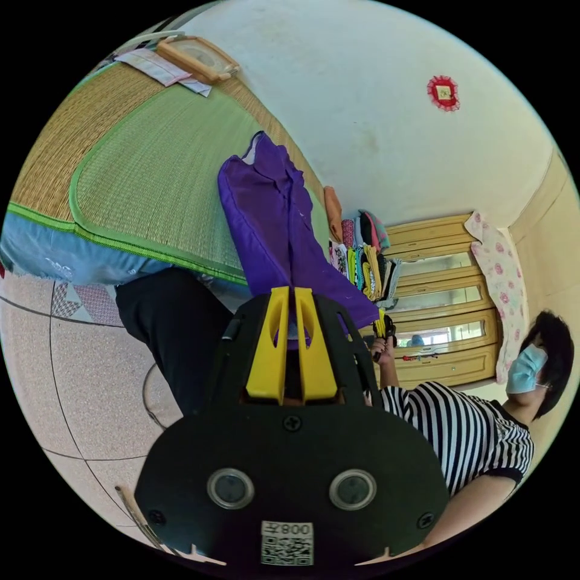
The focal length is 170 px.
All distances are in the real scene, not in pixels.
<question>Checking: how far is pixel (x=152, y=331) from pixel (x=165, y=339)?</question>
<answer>roughly 3.4 cm</answer>
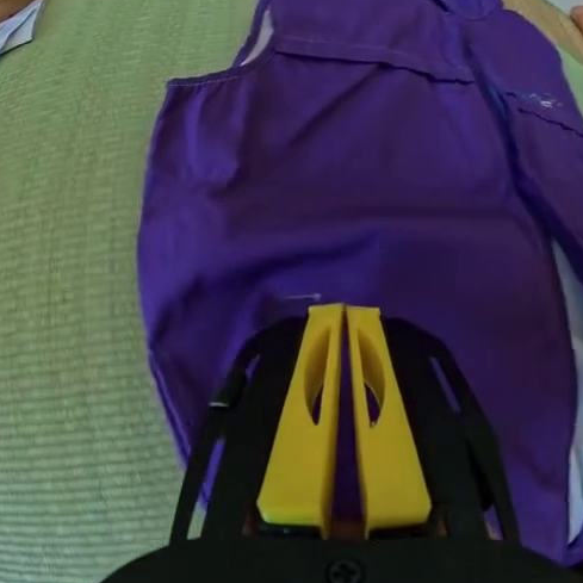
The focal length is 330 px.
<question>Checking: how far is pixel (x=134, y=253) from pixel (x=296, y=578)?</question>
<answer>roughly 24.8 cm</answer>
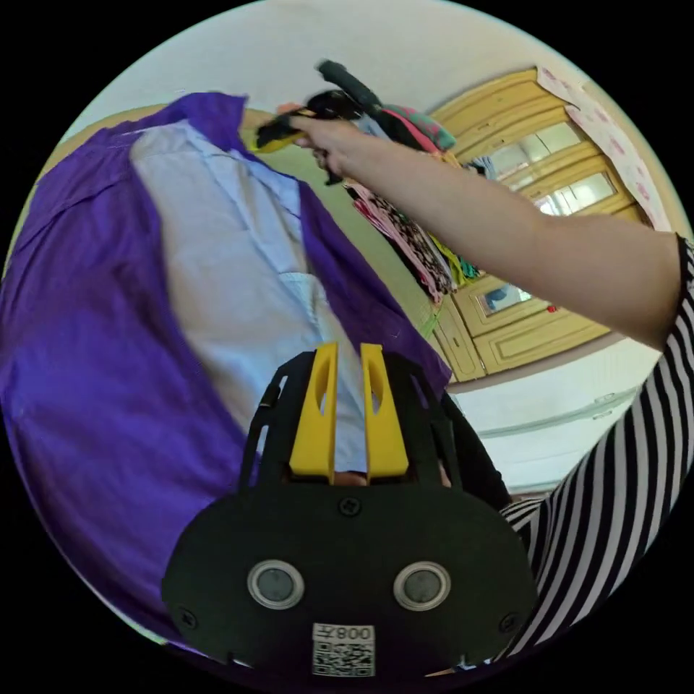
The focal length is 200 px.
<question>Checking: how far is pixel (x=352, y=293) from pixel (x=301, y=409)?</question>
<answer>roughly 28.5 cm</answer>
